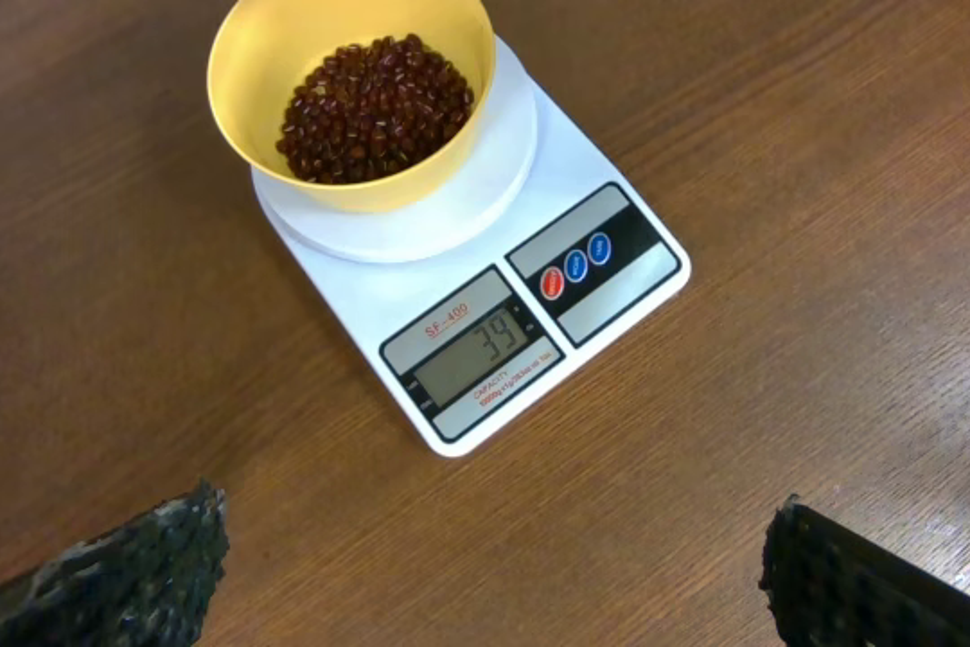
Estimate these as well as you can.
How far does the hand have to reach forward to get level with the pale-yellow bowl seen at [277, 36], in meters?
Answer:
0.225 m.
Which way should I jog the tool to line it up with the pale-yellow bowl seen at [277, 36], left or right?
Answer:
Left.
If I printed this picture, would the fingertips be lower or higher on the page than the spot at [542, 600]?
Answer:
Higher.
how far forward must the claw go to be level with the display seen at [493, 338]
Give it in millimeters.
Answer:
171 mm.
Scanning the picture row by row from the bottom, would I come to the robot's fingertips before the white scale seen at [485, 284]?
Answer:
Yes.
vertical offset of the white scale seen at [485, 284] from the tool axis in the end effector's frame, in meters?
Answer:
Down 0.032 m.
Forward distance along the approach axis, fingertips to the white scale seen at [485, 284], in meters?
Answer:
0.185 m.
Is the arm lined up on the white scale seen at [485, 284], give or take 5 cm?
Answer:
Yes.
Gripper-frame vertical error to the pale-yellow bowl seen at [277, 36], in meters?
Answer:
Up 0.074 m.
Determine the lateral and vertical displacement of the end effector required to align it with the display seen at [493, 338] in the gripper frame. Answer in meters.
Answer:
Left 0.005 m; down 0.053 m.
